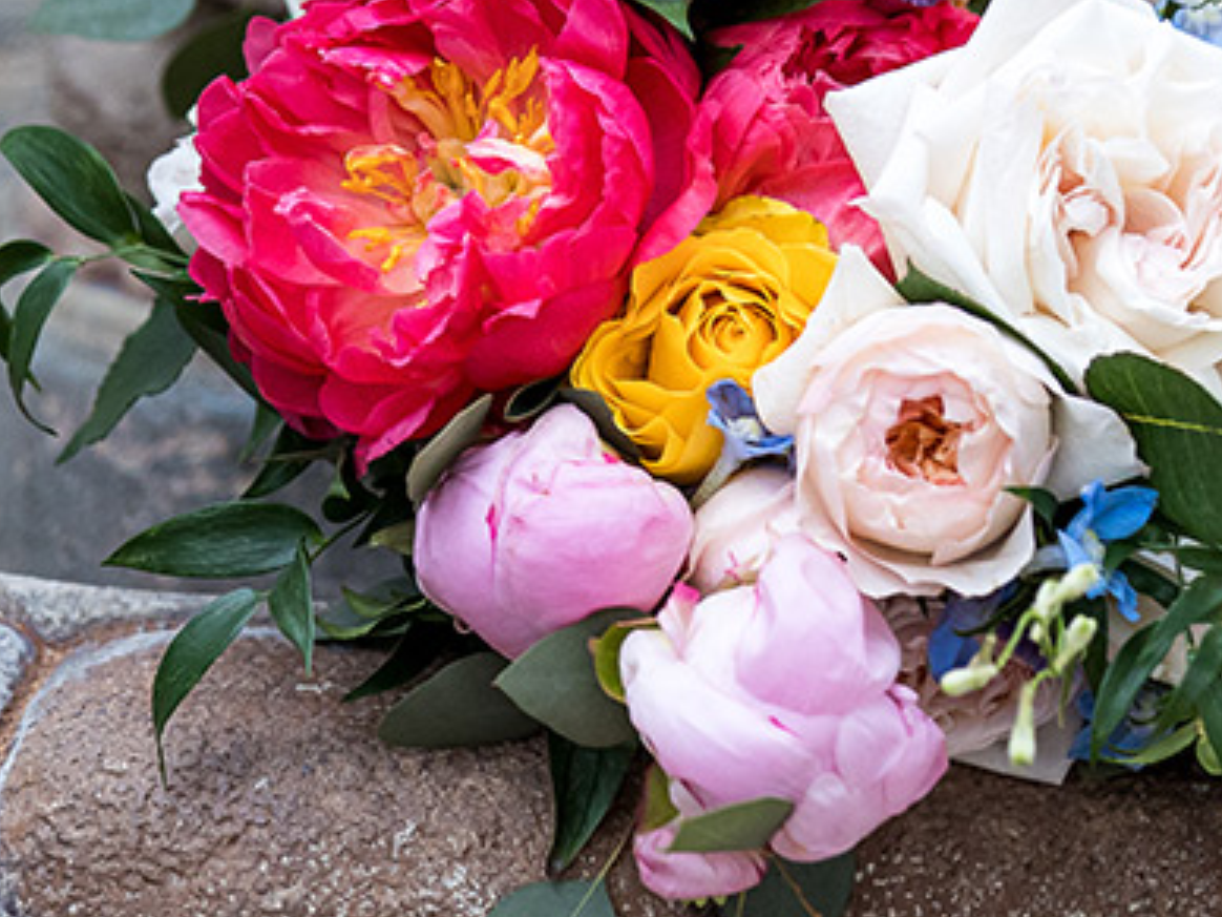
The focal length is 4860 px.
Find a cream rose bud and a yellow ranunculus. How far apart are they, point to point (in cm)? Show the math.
Cream rose bud: at (1091, 187), depth ≈ 104.5 cm
Yellow ranunculus: at (703, 329), depth ≈ 107.7 cm
Gap across the image ≈ 9.2 cm
Depth gap = 107.7 - 104.5 = 3.2 cm
Total distance = sqrt(gap across the image^2 + depth gap^2) = sqrt(9.2^2 + 3.2^2) = 9.7 cm
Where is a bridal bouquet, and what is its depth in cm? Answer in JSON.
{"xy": [851, 234], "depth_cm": 109.3}
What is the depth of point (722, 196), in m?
1.101
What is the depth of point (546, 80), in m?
1.062
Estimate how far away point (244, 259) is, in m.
1.054
